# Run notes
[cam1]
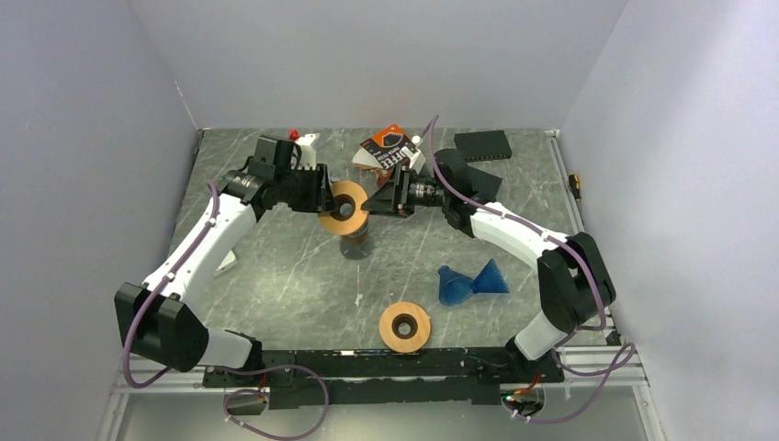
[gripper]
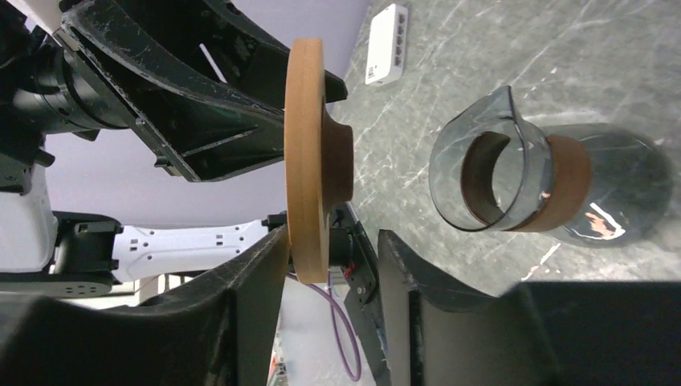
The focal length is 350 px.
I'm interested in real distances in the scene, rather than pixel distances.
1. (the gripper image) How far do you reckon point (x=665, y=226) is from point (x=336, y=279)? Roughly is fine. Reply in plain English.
Around 49 cm.
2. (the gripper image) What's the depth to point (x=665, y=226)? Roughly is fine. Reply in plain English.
22 cm, roughly.
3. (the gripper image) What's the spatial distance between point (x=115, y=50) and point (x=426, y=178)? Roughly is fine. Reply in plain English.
Around 35 cm.
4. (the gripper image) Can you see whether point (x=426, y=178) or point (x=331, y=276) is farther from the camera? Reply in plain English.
It would be point (x=331, y=276).
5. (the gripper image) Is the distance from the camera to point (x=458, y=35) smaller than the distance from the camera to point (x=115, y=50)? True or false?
False.
